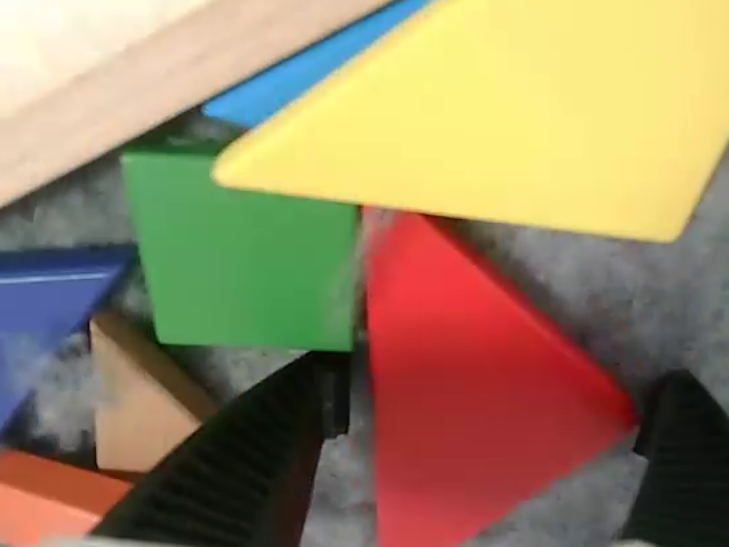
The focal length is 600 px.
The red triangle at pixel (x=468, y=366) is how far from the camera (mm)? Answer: 109 mm or so.
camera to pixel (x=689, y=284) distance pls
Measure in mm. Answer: 103 mm from the camera.
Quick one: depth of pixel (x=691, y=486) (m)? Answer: Somewhere near 0.085 m.
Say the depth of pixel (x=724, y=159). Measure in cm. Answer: Around 9.2 cm.
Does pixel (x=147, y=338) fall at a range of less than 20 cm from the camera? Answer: yes
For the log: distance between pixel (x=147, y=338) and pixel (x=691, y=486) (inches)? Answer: Roughly 3.7 in.
